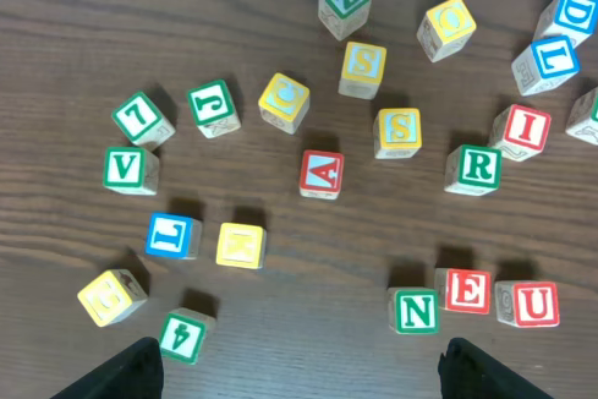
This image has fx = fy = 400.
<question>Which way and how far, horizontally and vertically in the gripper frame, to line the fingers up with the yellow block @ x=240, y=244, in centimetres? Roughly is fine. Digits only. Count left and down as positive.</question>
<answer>4, 7</answer>
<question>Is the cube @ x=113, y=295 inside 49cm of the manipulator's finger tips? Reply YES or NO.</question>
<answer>YES</answer>
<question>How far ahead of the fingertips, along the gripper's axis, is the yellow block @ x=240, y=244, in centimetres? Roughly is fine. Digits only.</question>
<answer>18</answer>
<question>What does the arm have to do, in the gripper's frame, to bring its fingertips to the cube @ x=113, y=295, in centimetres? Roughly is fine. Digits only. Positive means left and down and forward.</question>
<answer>13, 10, 16</answer>
